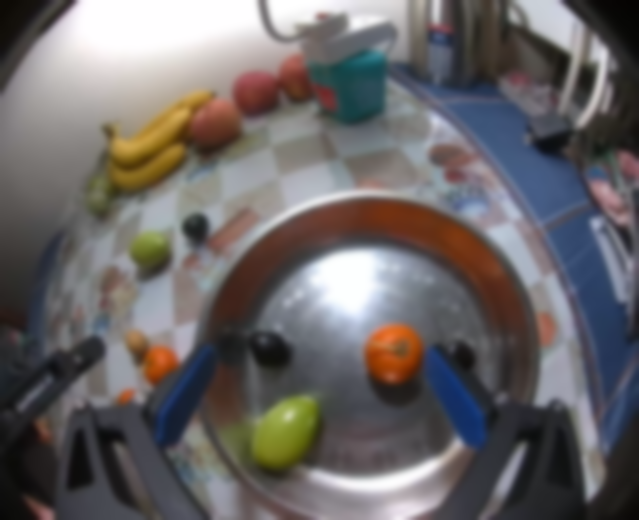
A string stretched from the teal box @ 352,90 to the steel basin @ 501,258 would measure 22.9 centimeters.
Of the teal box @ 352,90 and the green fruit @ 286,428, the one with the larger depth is the teal box.
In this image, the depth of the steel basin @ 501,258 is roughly 13.5 centimeters.
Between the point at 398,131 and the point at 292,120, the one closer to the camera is the point at 398,131.
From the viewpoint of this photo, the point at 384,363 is 13.0 centimeters away.
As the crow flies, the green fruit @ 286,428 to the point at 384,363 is 7.0 centimeters.
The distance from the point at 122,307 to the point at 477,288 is 36.2 centimeters.
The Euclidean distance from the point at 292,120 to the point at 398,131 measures 14.1 centimeters.
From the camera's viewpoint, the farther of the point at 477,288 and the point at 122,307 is the point at 122,307.
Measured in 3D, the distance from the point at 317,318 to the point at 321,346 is 2.1 centimeters.
